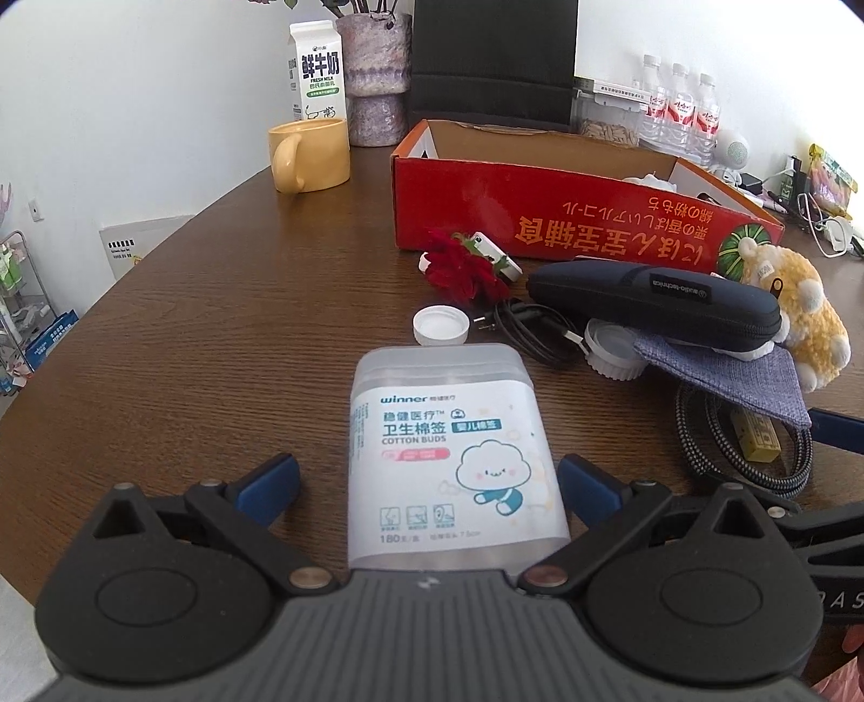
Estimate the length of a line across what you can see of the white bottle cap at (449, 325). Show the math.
Physical size ≈ 3.0 cm
Edges: (413, 325), (469, 325)
Size in pixels = 469 - 413 = 56 px
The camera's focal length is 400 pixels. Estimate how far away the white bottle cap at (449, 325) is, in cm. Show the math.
Distance from the camera = focal length * physical size / size in pixels = 400 * 3.0 / 56 = 21.4 cm
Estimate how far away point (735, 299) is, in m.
0.14
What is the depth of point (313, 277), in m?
0.27
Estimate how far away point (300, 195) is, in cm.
41.4
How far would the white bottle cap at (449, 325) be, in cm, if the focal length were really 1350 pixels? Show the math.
Distance from the camera = focal length * physical size / size in pixels = 1350 * 3.0 / 56 = 72.3 cm
